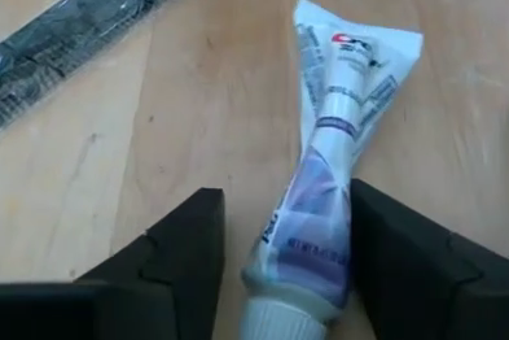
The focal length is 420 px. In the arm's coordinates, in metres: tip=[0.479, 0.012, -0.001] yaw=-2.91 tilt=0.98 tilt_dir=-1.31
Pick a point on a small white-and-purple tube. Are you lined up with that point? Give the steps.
Small white-and-purple tube: pixel (330, 143)
Going straight down, the gripper lands at: (280, 195)
Offset right in the image ≈ 0.011 m
Offset up in the image ≈ 0.005 m
Image right, in the arm's axes = (cos(yaw), sin(yaw)) = (cos(-2.91), sin(-2.91)) = (-0.973, -0.230)
Image up, in the arm's axes = (-sin(yaw), cos(yaw)) = (0.230, -0.973)
Move = offset right * image right + offset up * image up = 0.011 * (-0.973, -0.230) + 0.005 * (0.230, -0.973) = (-0.010, -0.007) m
Target = tip + move = (0.479, 0.012) + (-0.010, -0.007) = (0.469, 0.005) m
Distance to move = sqrt((-0.010)^2 + (-0.007)^2) = 0.012 m
Lined up (within 0.02 m)? 0.012 < 0.02, so yes
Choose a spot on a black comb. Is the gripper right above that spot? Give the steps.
Black comb: pixel (96, 7)
Going straight down, the gripper lands at: (280, 195)
Offset right in the image ≈ -0.064 m
Offset up in the image ≈ 0.077 m
Image right, in the arm's axes = (cos(yaw), sin(yaw)) = (cos(-2.91), sin(-2.91)) = (-0.973, -0.230)
Image up, in the arm's axes = (-sin(yaw), cos(yaw)) = (0.230, -0.973)
Move = offset right * image right + offset up * image up = -0.064 * (-0.973, -0.230) + 0.077 * (0.230, -0.973) = (0.080, -0.060) m
Target = tip + move = (0.479, 0.012) + (0.080, -0.060) = (0.559, -0.048) m
Distance to move = sqrt(0.080^2 + (-0.060)^2) = 0.100 m
Lined up (within 0.02 m)? 0.100 >= 0.02, so no
